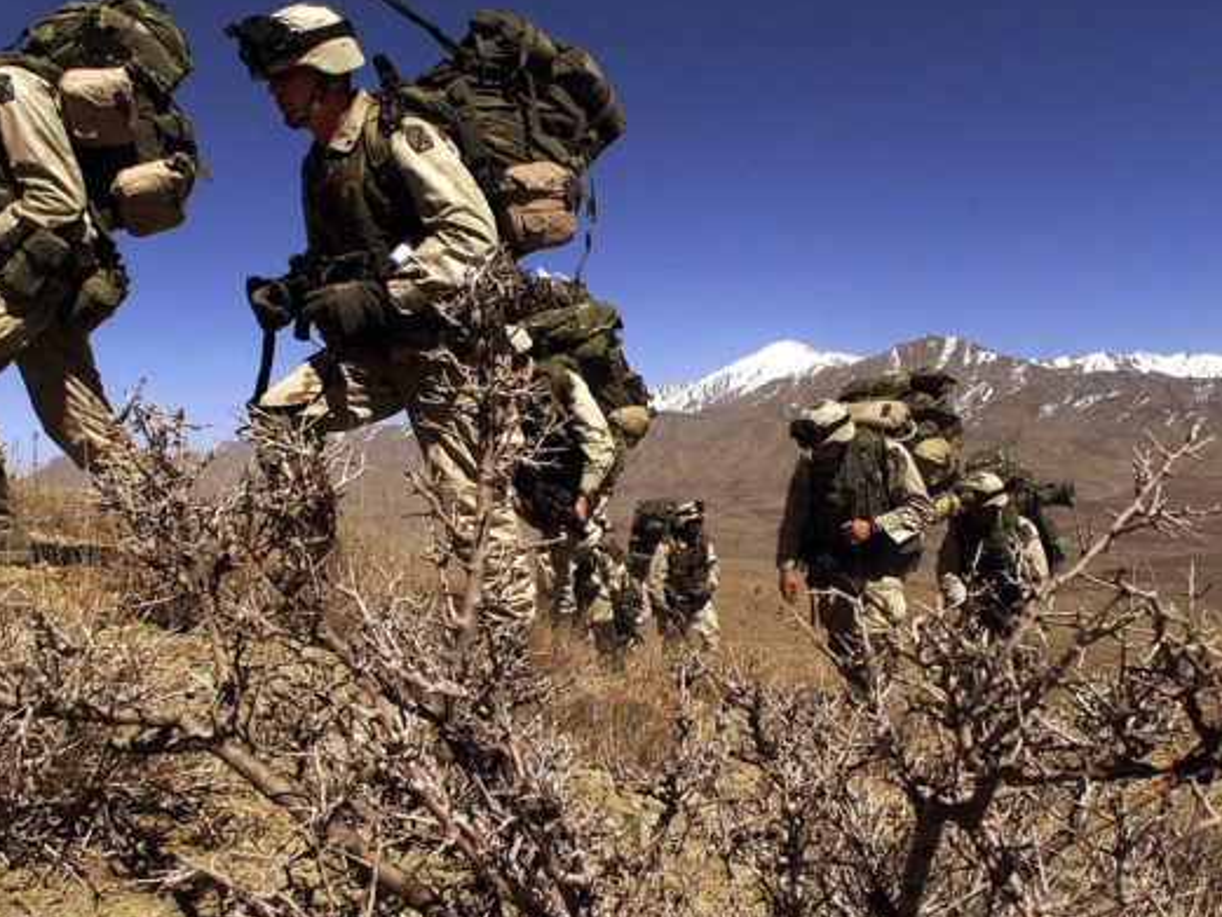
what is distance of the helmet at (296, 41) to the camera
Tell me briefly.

About 2.33 meters.

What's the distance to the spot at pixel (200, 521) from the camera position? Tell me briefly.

Roughly 1.34 meters.

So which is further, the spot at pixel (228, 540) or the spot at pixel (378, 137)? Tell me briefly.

The spot at pixel (378, 137) lies farther out.

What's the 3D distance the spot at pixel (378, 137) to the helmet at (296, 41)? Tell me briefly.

Around 0.26 meters, point to point.

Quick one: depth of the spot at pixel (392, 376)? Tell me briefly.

The depth is 2.57 meters.

